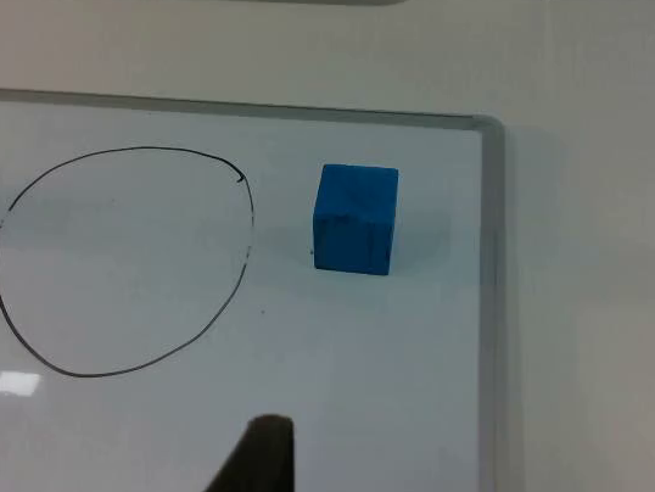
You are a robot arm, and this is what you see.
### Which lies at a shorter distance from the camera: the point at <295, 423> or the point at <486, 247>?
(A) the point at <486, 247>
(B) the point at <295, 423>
(B) the point at <295, 423>

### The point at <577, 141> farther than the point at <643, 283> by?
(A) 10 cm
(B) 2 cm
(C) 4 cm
(A) 10 cm

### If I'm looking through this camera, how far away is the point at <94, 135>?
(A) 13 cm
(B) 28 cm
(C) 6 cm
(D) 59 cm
(D) 59 cm

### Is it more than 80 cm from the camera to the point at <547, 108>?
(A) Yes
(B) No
(B) No

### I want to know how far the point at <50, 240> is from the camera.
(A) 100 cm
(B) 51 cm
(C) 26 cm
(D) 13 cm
(B) 51 cm

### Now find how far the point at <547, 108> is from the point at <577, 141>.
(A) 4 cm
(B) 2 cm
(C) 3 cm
(A) 4 cm

